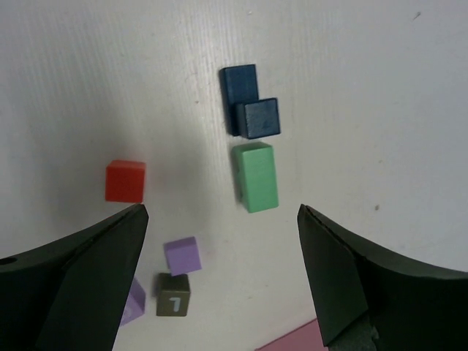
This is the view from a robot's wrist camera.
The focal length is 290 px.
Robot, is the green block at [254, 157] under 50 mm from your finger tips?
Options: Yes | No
No
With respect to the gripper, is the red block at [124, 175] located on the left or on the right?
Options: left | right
left
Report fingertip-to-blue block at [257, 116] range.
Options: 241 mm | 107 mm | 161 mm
107 mm
